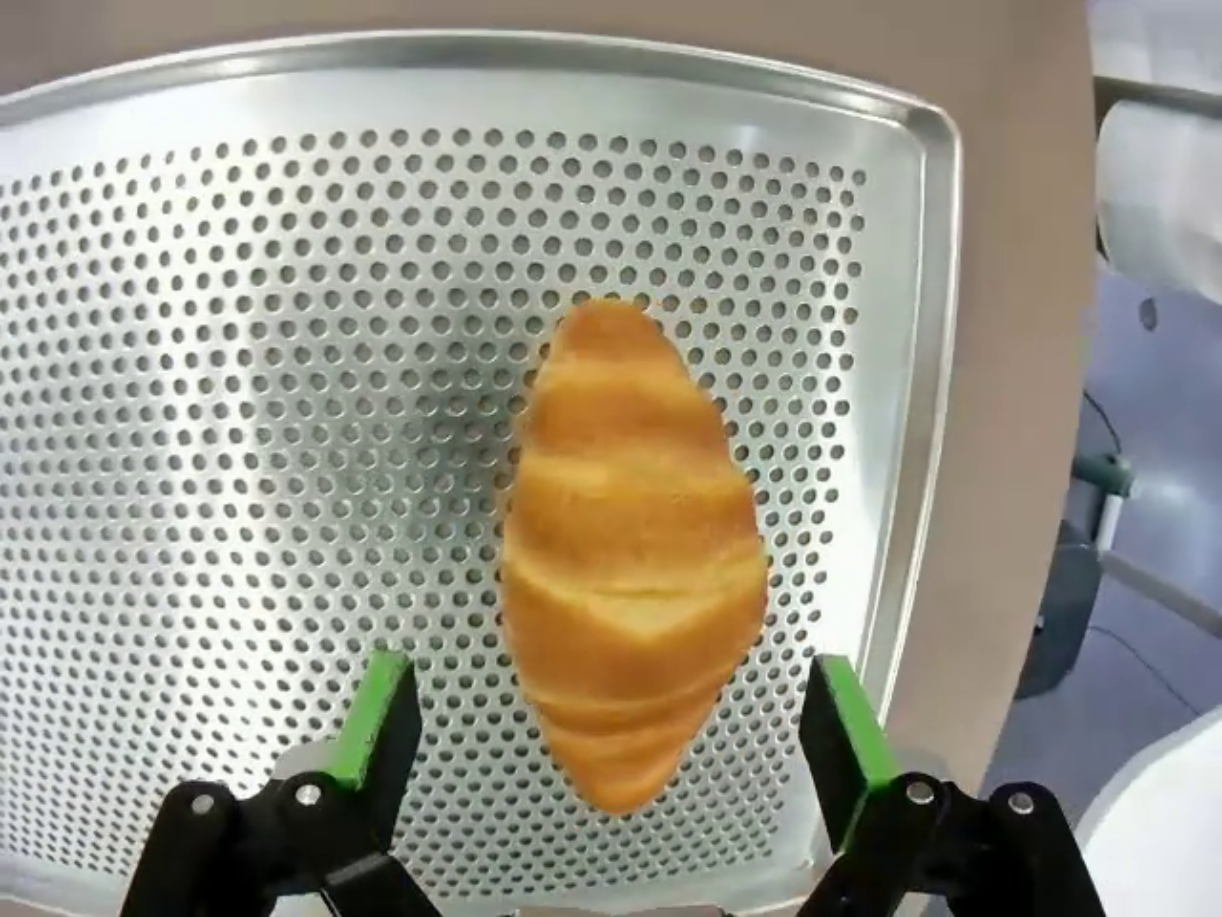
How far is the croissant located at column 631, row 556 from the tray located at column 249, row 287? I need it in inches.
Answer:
~4.7 in
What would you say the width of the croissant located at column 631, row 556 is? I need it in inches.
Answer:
~2.6 in
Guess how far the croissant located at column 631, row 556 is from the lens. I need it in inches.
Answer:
~5.9 in
